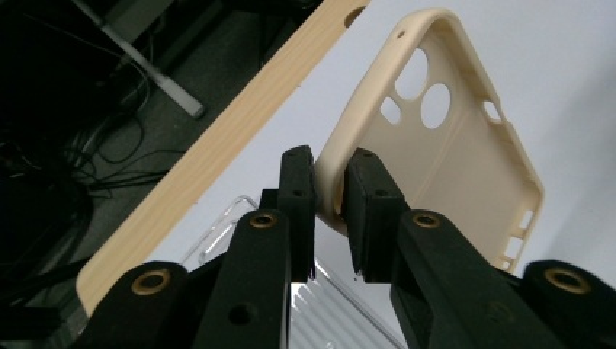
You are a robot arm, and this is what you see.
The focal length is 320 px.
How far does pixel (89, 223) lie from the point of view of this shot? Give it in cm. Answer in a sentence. From where the picture was taken, pixel (89, 223) is about 133.0 cm away.
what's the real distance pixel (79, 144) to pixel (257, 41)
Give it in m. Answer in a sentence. The straight-line distance between pixel (79, 144) and pixel (257, 41) is 1.034 m.
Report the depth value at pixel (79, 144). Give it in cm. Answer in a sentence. The z-distance from the camera to pixel (79, 144) is 157.0 cm.
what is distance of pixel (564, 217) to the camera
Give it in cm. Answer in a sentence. The estimated depth of pixel (564, 217) from the camera is 25.5 cm.
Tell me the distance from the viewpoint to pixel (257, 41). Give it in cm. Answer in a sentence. In camera coordinates, pixel (257, 41) has a depth of 145.7 cm.
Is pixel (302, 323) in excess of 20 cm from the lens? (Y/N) Y
